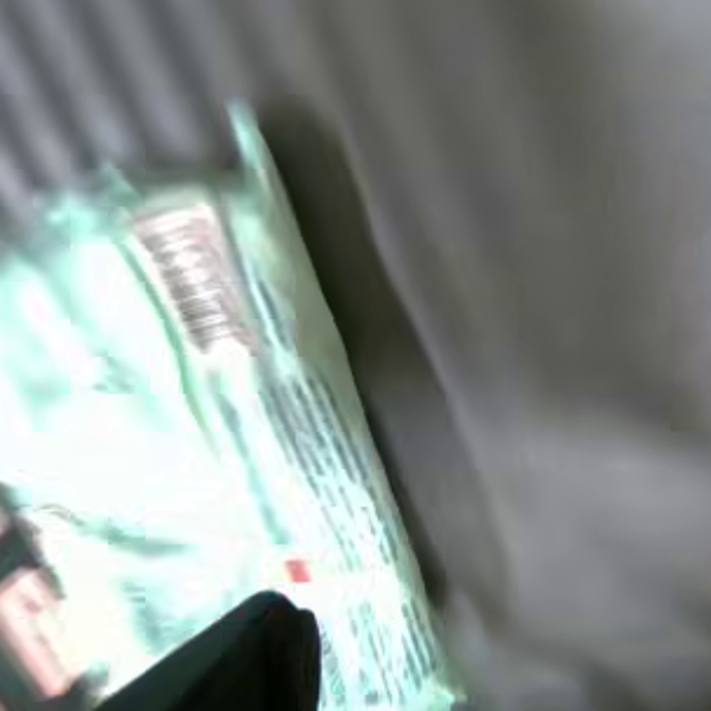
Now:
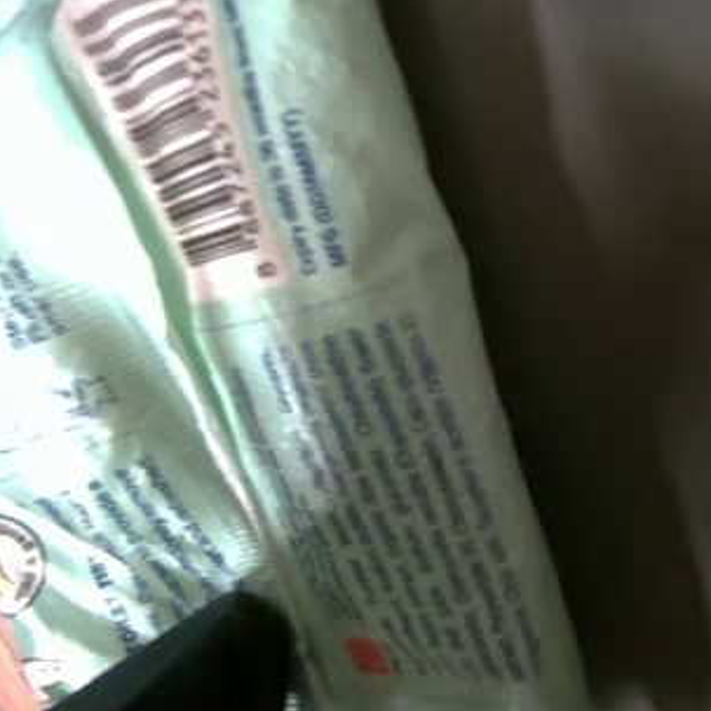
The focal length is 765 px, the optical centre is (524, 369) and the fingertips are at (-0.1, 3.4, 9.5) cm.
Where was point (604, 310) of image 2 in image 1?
[418, 362]
